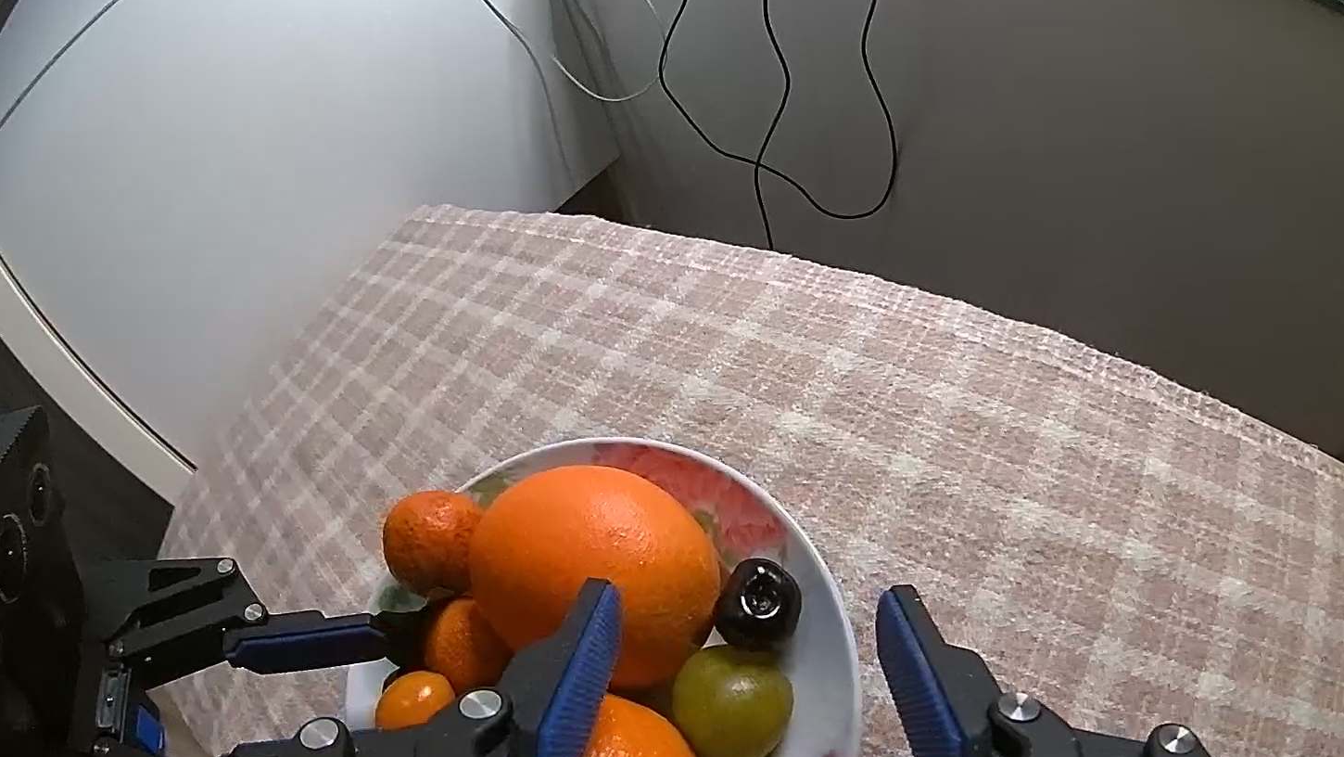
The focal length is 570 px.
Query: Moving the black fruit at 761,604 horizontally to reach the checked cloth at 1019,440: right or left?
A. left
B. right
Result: B
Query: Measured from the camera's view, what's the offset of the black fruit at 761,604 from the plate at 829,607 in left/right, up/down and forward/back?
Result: 19 mm to the left, 3 mm up, 7 mm back.
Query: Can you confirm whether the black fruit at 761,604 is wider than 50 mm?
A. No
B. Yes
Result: A
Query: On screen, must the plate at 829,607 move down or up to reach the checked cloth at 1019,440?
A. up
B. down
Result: A
